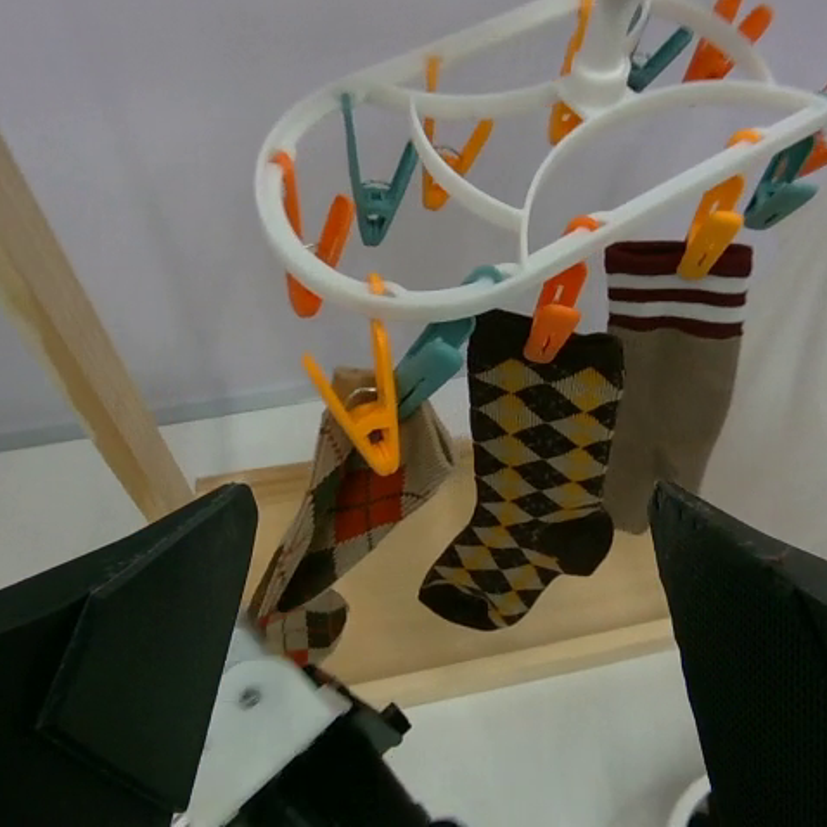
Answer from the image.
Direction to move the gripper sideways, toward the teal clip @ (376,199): left.
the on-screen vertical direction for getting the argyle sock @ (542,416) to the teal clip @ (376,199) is up
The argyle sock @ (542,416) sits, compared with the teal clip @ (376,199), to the right in the photo.
